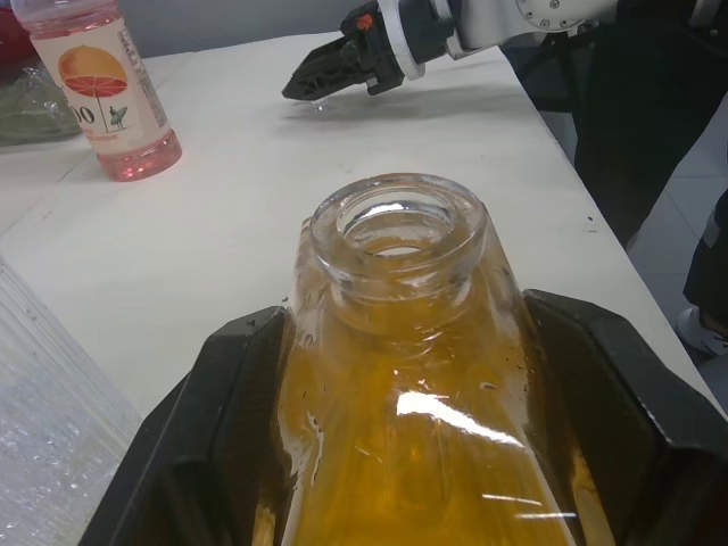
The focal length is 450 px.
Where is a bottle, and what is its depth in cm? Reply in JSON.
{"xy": [82, 40], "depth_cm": 29.1}
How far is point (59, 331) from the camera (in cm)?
12.4
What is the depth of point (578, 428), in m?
0.074
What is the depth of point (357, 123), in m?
0.375
